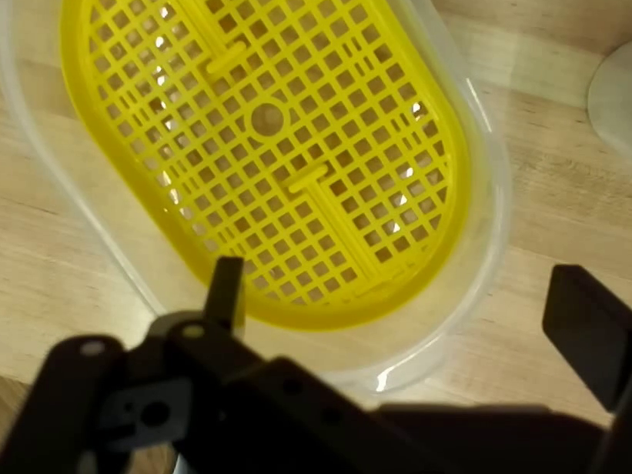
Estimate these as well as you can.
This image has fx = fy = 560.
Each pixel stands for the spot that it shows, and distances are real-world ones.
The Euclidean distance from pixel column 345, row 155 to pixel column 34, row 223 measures 192 mm.
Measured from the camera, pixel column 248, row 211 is 305 mm away.
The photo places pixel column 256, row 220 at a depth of 309 mm.
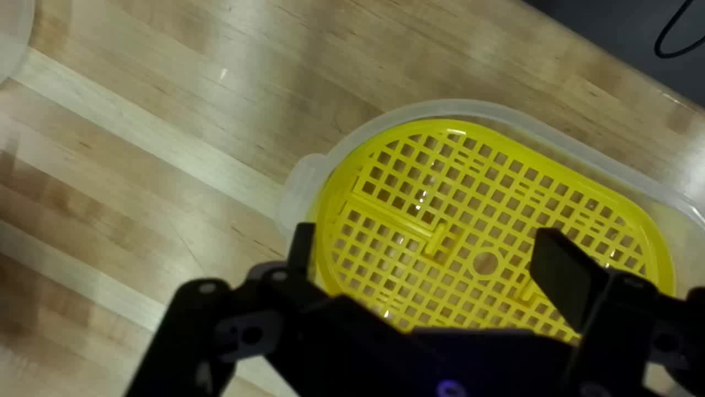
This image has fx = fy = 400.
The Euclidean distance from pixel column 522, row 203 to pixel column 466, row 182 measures 38 mm.
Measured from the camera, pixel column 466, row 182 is 260 mm away.
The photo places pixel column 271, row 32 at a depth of 265 mm.
